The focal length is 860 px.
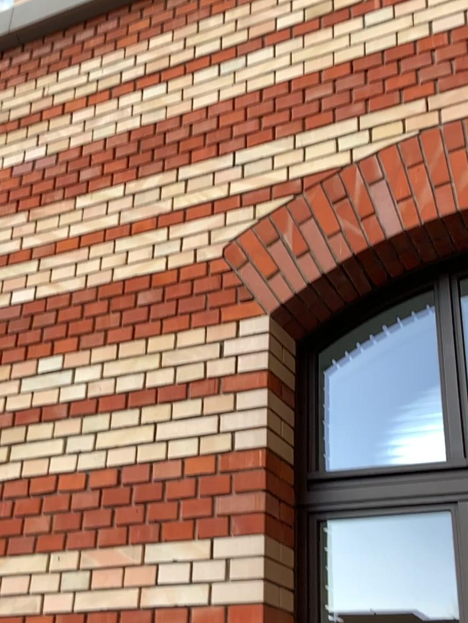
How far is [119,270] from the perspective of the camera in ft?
11.3

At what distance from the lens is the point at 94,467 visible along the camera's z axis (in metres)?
3.07

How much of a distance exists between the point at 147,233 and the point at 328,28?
1.11 m

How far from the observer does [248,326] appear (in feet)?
9.90

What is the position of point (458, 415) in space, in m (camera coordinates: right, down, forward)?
(0.76, 0.35, 2.90)

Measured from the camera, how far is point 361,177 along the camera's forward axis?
311 cm

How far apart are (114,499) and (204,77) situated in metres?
1.85

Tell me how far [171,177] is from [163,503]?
138 cm

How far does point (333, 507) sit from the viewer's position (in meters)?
2.90

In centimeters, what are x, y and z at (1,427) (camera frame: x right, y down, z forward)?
(-91, 46, 337)

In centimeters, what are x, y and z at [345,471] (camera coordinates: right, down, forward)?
(39, 56, 299)

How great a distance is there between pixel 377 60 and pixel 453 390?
1.31 metres

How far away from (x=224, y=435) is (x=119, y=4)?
2419 millimetres

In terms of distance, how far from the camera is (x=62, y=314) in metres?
3.49

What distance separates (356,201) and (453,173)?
349 mm

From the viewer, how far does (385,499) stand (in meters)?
2.84

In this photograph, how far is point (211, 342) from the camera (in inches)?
121

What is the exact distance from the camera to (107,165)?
3767 mm
